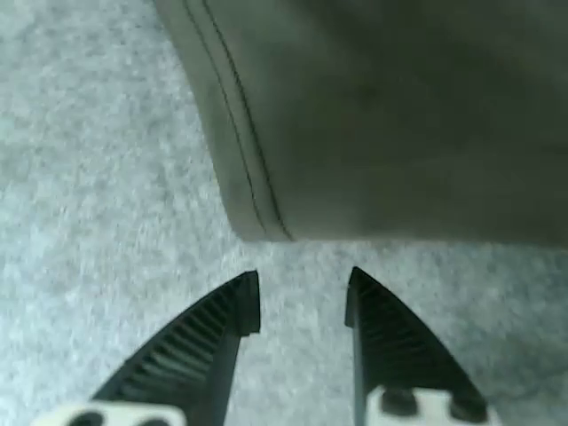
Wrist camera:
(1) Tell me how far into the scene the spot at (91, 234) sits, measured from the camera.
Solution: Around 0.179 m.
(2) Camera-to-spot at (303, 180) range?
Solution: Around 0.163 m.
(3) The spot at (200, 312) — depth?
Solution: Around 0.109 m.
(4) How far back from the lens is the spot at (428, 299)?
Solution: Around 0.174 m.
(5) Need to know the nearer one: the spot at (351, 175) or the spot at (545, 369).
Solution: The spot at (351, 175).
